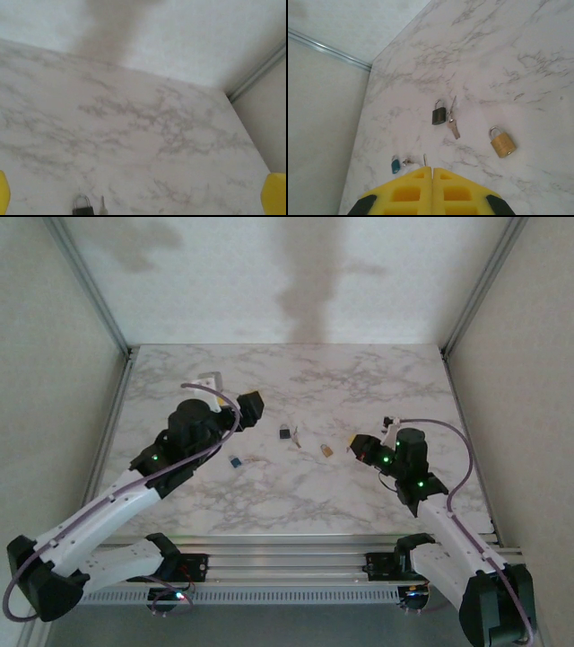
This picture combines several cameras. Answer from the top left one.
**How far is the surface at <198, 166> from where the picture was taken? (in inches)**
Somewhere near 23.4 in.

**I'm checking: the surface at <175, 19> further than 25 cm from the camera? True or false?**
true

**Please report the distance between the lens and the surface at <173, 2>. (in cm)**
Its depth is about 57.9 cm.

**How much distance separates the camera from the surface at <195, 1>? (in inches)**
Roughly 23.2 in from the viewpoint.

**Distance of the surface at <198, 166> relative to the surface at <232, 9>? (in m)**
~0.399 m

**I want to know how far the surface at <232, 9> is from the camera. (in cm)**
Looks like 63.7 cm.

